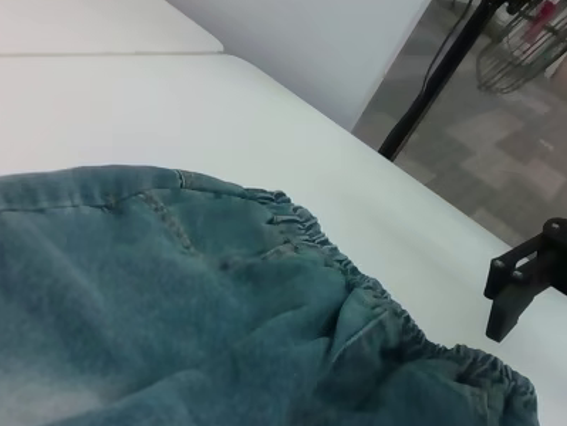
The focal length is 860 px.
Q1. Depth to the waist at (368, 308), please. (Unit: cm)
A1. 44.9 cm.

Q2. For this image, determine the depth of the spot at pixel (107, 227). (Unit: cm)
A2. 44.4 cm.

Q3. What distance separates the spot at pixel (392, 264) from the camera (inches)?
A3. 25.2 in.

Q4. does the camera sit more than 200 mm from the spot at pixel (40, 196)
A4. Yes.

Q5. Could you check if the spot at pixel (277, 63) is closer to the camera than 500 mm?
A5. No.

